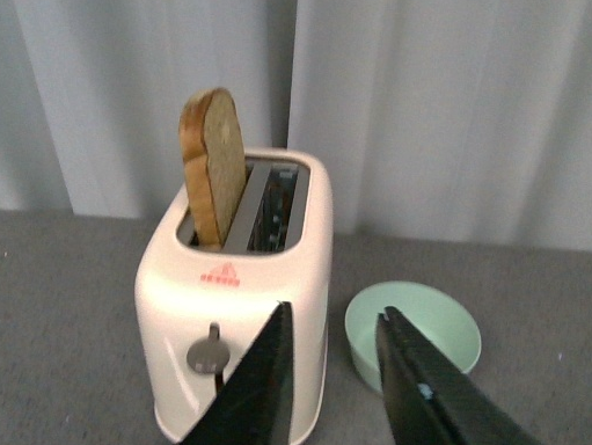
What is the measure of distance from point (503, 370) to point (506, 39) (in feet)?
1.08

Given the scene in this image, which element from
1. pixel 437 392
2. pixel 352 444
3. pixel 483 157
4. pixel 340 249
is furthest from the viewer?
pixel 340 249

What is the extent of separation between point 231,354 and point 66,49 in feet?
1.34

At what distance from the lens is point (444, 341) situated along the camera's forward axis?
44.7 cm

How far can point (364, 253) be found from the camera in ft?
1.95

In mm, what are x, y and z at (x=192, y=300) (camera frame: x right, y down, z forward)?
(-60, 46, 270)

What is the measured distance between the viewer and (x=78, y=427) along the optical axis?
0.37 meters

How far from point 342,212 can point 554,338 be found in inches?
11.02

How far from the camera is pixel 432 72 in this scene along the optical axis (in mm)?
498

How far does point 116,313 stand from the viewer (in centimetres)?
48.6

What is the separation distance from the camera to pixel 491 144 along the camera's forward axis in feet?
1.76

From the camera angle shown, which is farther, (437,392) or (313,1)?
(313,1)

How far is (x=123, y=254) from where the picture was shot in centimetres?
57.5

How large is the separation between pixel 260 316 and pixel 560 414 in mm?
299

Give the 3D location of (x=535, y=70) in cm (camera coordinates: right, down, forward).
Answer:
(25.3, -16.1, 48.7)

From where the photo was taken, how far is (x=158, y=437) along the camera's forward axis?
14.35 inches

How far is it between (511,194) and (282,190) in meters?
0.32

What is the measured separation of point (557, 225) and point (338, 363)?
356 millimetres

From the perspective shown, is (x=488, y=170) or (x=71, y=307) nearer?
(x=71, y=307)

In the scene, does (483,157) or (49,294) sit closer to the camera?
(49,294)

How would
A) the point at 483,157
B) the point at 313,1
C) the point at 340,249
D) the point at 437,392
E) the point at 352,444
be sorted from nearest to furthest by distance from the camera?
1. the point at 437,392
2. the point at 352,444
3. the point at 313,1
4. the point at 483,157
5. the point at 340,249

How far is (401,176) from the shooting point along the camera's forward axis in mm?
574

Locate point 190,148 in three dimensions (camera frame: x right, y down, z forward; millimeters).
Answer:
(-70, -49, 307)
